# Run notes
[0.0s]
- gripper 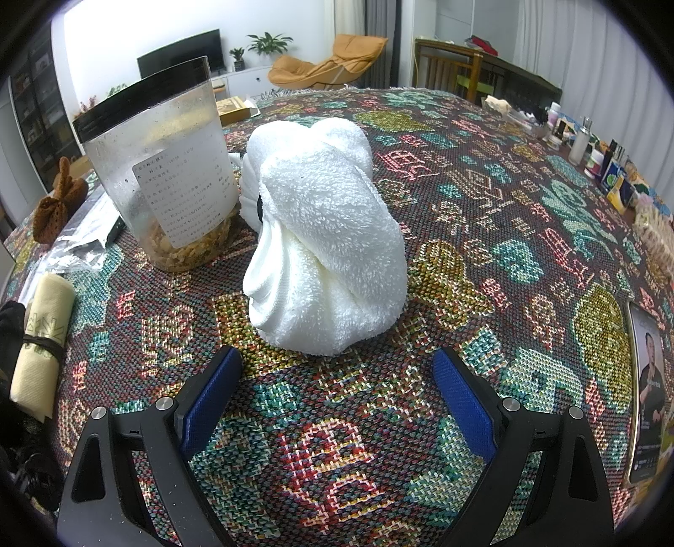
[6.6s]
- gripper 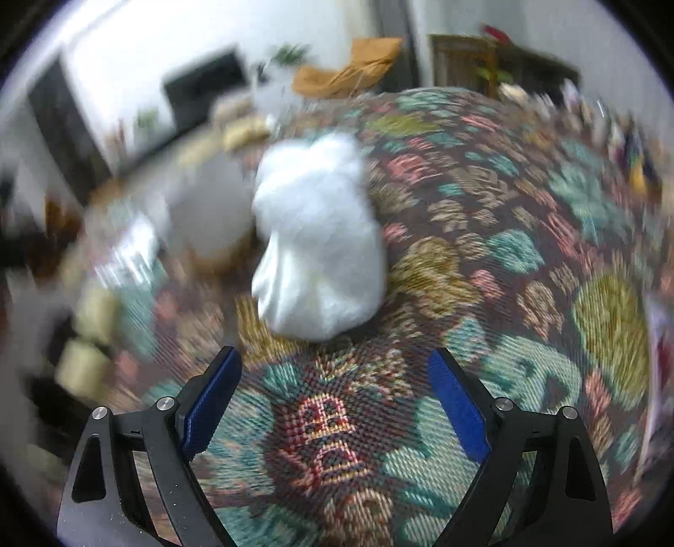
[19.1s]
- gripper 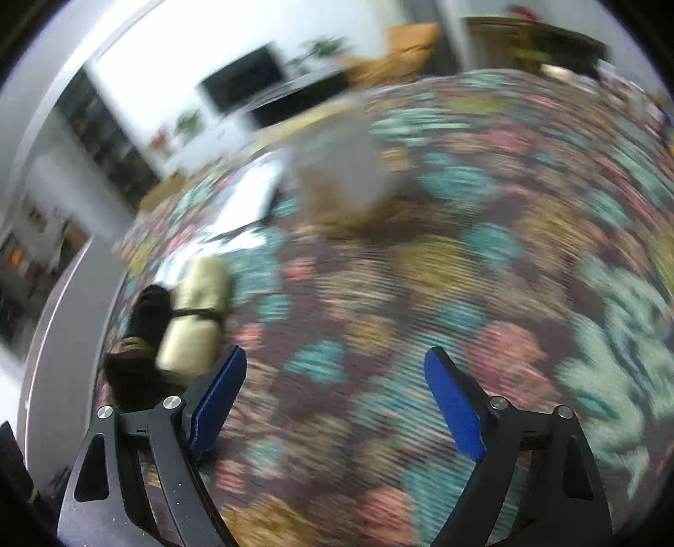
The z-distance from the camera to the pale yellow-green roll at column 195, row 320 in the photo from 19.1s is 163 millimetres.
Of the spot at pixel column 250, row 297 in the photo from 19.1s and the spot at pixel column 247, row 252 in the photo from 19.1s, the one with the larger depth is the spot at pixel column 247, row 252 in the photo from 19.1s.
